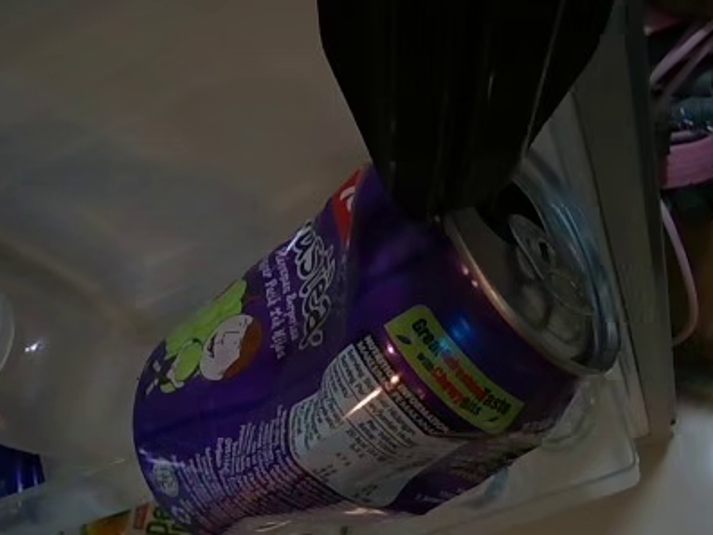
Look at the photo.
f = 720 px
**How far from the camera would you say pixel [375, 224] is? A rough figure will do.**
12 cm.

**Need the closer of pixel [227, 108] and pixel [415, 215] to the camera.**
Pixel [415, 215].

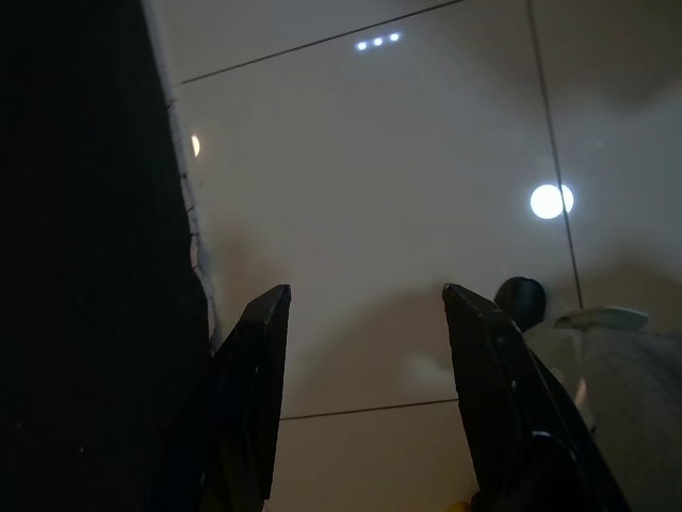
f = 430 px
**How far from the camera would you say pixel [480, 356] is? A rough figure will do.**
8 cm.

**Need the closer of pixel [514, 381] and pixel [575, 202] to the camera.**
Pixel [514, 381].

